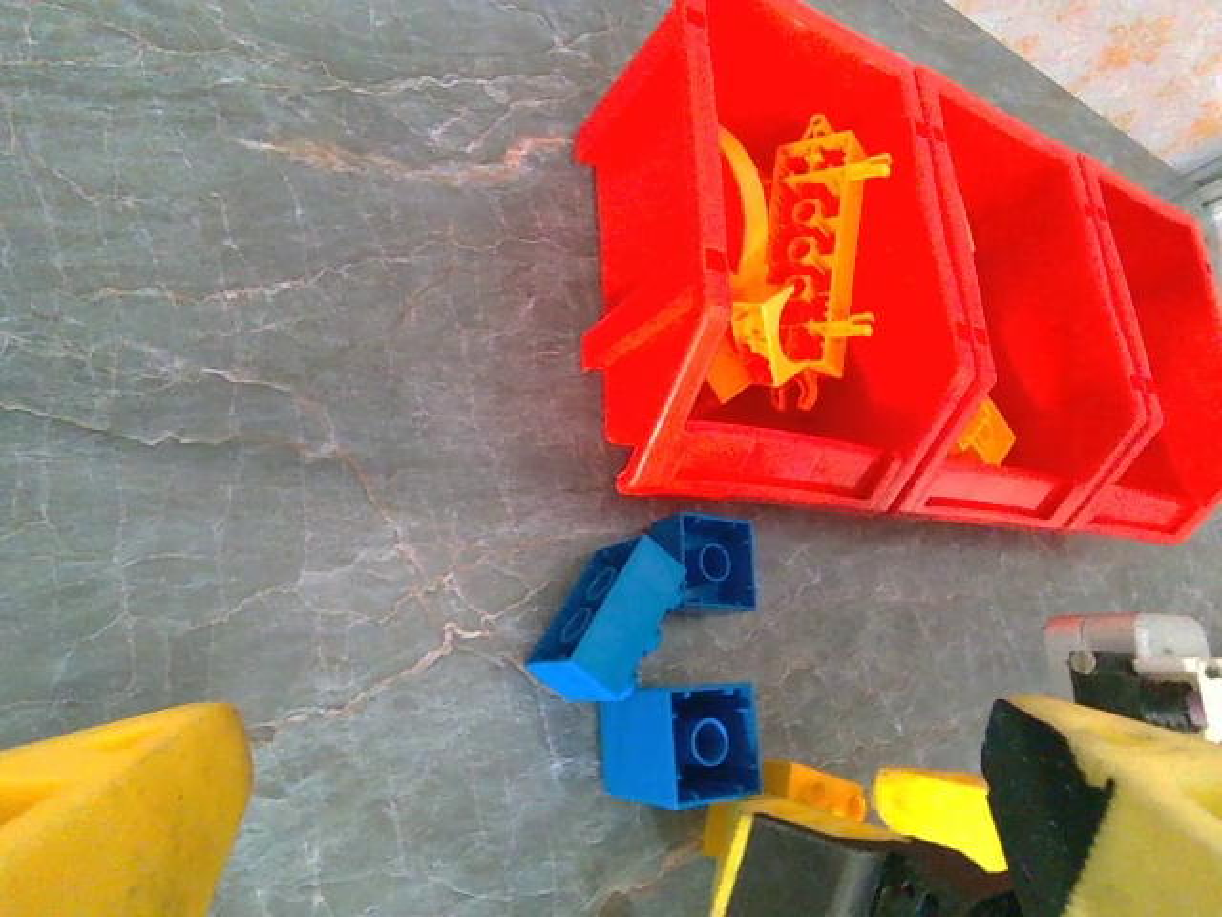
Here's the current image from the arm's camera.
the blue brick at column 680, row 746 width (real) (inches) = 1.3
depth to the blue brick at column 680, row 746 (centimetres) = 21.5
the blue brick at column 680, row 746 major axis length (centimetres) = 4.8
